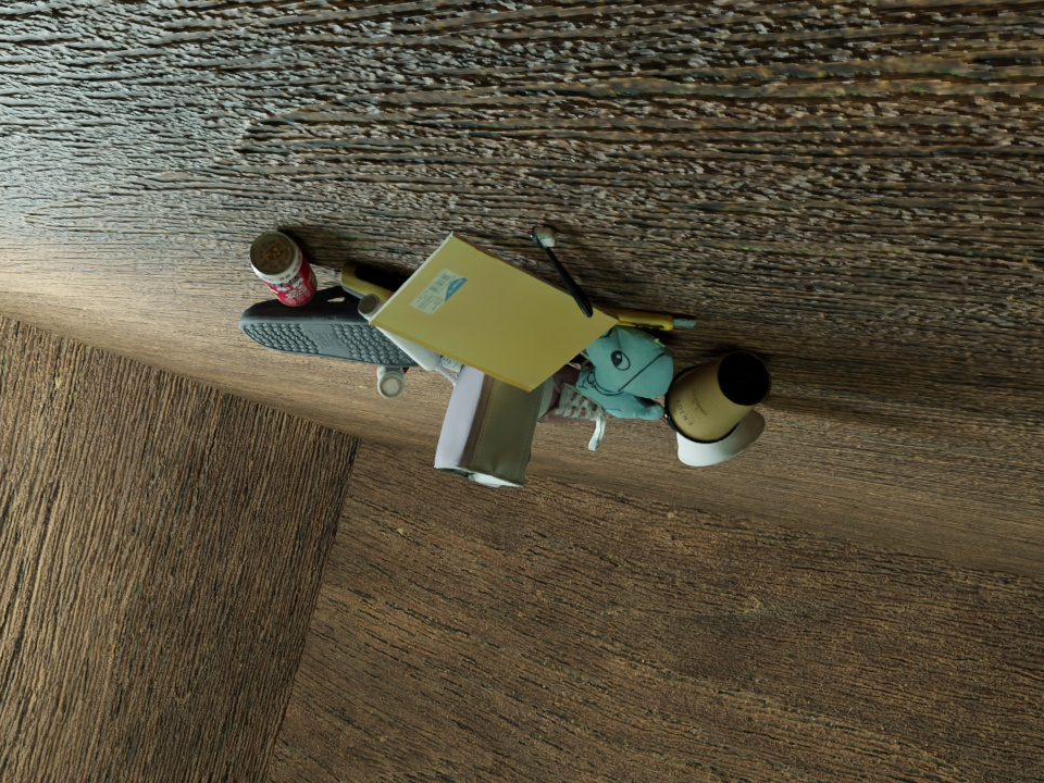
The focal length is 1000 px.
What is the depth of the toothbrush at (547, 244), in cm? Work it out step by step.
Edge pixels: (534, 226), (593, 312)
Real size parallel to the image plane ≈ 9.3 cm
Size in pixels = √((593 - 534)² + (312 - 226)²) = 104 px
Distance from the camera = focal length · real size / size in pixels = 1000 · 9.3 / 104 = 89.4 cm
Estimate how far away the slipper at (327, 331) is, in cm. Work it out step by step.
Edge pixels: (243, 331), (407, 355)
Real size parallel to the image plane ≈ 20.2 cm
Size in pixels = √((407 - 243)² + (355 - 331)²) = 166 px
Distance from the camera = focal length · real size / size in pixels = 1000 · 20.2 / 166 = 121.7 cm
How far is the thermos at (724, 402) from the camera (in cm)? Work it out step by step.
Edge pixels: (676, 431), (755, 354)
Real size parallel to the image plane ≈ 12.1 cm
Size in pixels = √((755 - 676)² + (431 - 354)²) = 110 px
Distance from the camera = focal length · real size / size in pixels = 1000 · 12.1 / 110 = 110.0 cm
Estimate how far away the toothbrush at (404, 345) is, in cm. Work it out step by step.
Edge pixels: (360, 299), (456, 379)
Real size parallel to the image plane ≈ 14.4 cm
Size in pixels = √((456 - 360)² + (379 - 299)²) = 125 px
Distance from the camera = focal length · real size / size in pixels = 1000 · 14.4 / 125 = 115.2 cm
